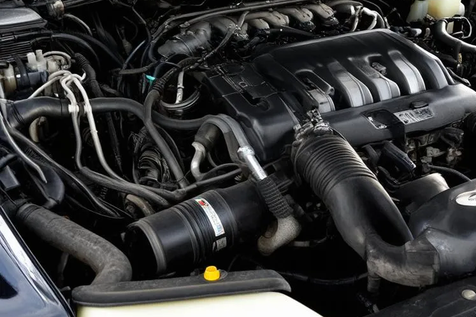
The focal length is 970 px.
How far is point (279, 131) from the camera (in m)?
2.028
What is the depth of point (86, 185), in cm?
197.9
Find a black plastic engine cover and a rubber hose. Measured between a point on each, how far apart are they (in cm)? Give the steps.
Black plastic engine cover: at (341, 90), depth ≈ 215.4 cm
Rubber hose: at (99, 105), depth ≈ 206.6 cm
Gap across the image ≈ 51.7 cm
Depth gap = 215.4 - 206.6 = 8.8 cm
Total distance = sqrt(gap across the image^2 + depth gap^2) = sqrt(51.7^2 + 8.8^2) = 52.4 cm
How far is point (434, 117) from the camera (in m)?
2.185
